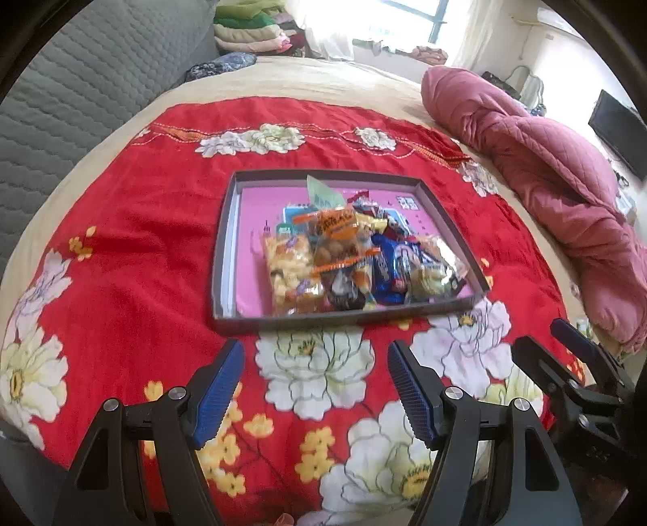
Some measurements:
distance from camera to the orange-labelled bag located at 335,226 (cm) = 23.3
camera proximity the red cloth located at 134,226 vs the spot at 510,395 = spot at 510,395
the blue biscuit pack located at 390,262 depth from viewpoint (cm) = 24.6
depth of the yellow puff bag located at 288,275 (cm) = 22.4
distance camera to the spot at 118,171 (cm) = 31.9
